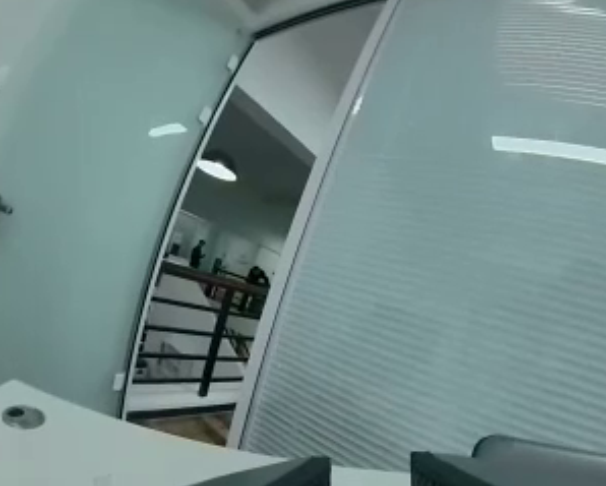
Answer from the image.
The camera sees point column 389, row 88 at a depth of 33.9 inches.
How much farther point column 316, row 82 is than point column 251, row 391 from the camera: 55.9 inches.
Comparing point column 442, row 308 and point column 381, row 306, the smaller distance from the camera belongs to point column 442, row 308.
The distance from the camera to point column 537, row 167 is 20.8 inches.
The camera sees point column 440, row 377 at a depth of 20.5 inches.
